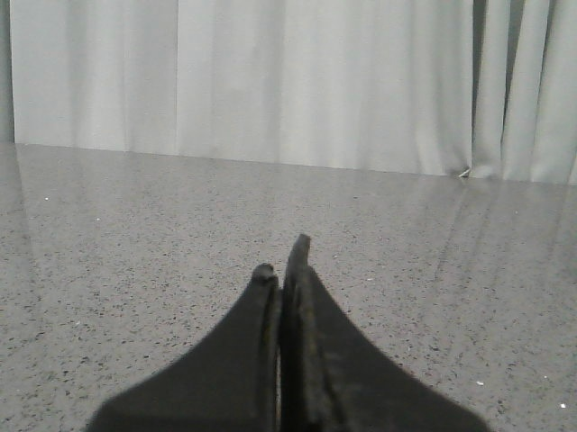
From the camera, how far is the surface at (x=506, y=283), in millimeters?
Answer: about 392 mm
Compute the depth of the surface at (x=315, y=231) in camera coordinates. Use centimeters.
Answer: about 47.9 cm
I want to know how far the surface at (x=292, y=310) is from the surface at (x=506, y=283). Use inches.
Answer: about 14.0 in
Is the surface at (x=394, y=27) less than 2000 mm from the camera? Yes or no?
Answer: yes
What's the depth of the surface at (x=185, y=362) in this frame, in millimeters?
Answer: about 68 mm
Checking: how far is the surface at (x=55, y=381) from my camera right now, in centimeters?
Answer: about 23.9 cm
